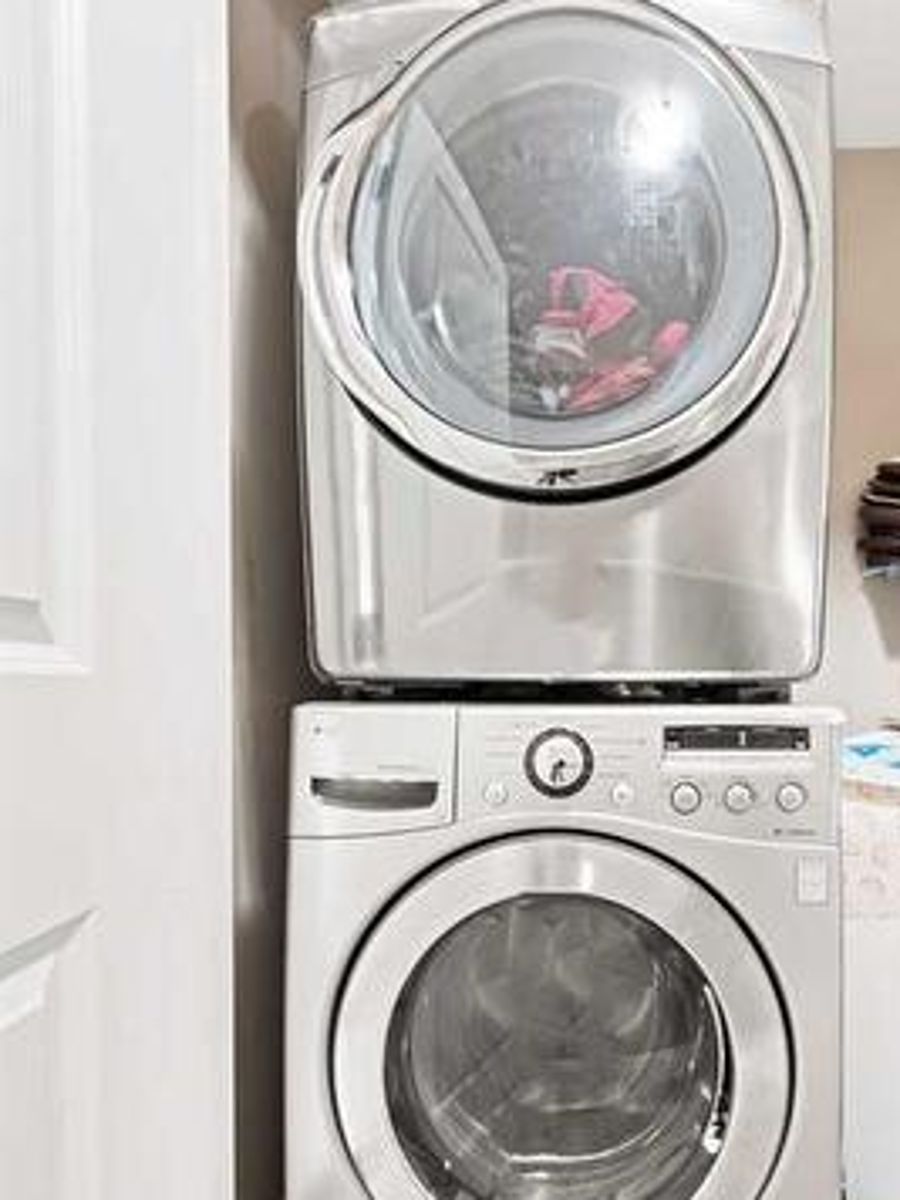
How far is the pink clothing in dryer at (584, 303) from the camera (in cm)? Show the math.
Opposite edges: (548, 284), (637, 313)
Physical span: about 12.0 cm
Apparent span = sqrt((637 - 548)^2 + (313 - 284)^2) = 94 px
Focal length: about 1020 px
Depth = focal length * physical span / apparent span = 1020 * 12.0 / 94 = 130.2 cm
